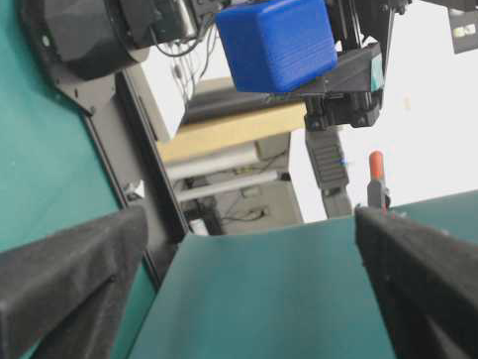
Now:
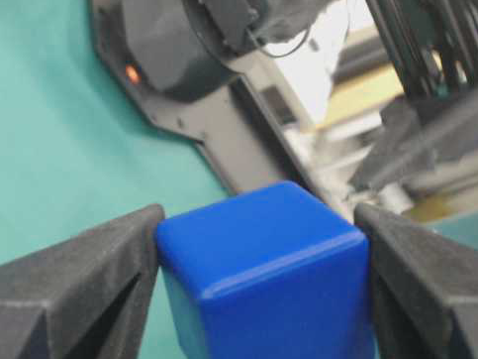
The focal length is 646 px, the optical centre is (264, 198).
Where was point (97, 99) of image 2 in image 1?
[13, 54]
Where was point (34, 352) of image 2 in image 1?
on the gripper
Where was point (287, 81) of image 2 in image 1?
[153, 97]
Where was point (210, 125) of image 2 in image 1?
[98, 104]
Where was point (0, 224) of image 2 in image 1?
out of view
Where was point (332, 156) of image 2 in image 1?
hidden
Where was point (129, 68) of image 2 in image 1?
[43, 35]
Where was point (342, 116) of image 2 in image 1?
[177, 157]
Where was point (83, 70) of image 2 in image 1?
[5, 26]
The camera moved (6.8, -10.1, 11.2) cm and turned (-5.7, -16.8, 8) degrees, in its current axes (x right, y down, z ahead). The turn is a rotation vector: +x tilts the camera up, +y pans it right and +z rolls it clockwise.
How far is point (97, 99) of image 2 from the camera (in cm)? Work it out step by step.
Match in image 1: (13, 54)
Lens distortion: small
Corrected for the turn = (13, 54) rotated by (5.7, 16.8, -8) degrees = (189, 20)
Parallax in x = 189 - 97 = 92 px
Pixels from centre = 189 - 264 = -75 px
Depth = (focal length × move right - pixels from centre × move ahead) / parallax = (646 × 6.8 - (-75) × 11.2) / 92 = (4392.8 - (-840)) / 92 = 5232.8 / 92 = 56.9 cm
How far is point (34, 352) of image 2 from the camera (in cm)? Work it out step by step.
Match in image 1: it moves with the camera, so can't triangulate
Estimated depth ≈ 8.5 cm
